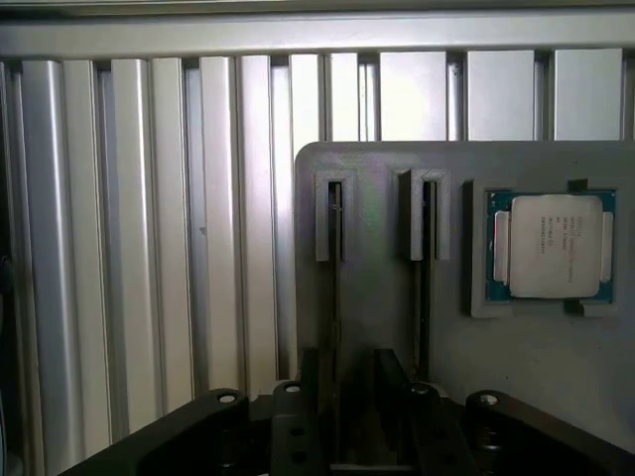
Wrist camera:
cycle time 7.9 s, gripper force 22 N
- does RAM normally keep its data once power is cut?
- No, it's volatile.
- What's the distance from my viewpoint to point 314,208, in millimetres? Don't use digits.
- one hundred sixty-eight millimetres
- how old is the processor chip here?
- Can't tell its age from a photo.
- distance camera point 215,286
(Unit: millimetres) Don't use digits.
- one hundred eighty-four millimetres
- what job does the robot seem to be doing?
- It looks like it's handling computer parts, probably picking from or placing into the gray holder.
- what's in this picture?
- A wrist-camera view of a dark gripper over a gray holder with a CPU and two thin upright boards in slots, on a ribbed metal surface.
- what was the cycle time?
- 7.9 s
